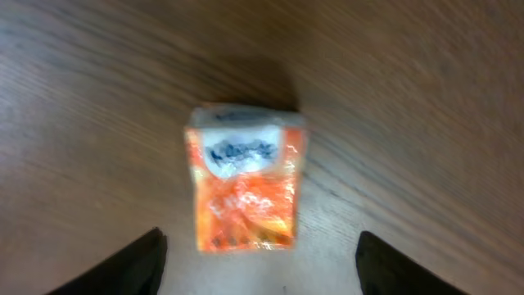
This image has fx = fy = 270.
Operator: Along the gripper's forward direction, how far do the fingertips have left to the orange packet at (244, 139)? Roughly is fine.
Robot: 4 cm.
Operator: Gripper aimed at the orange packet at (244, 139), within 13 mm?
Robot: Nope.
